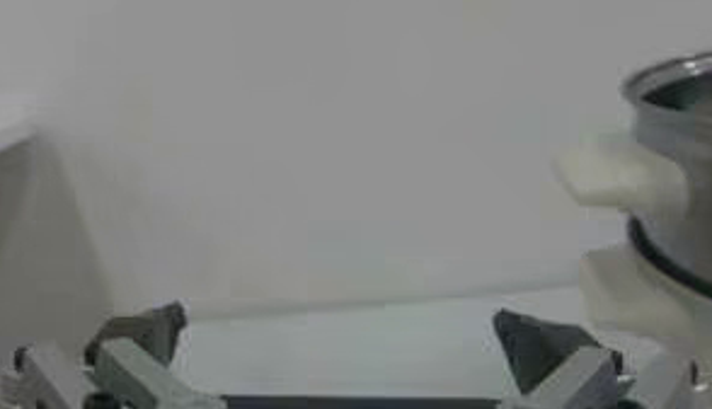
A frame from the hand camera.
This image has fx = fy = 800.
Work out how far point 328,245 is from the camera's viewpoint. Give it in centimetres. Close to 72.3 cm.
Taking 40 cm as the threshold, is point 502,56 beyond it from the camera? yes
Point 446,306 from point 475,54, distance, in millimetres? 218 mm
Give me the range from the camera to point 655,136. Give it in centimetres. Somewhere near 34.8 cm.
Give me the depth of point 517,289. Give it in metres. 0.719 m or so.
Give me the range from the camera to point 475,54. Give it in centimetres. Somewhere near 67.3 cm.
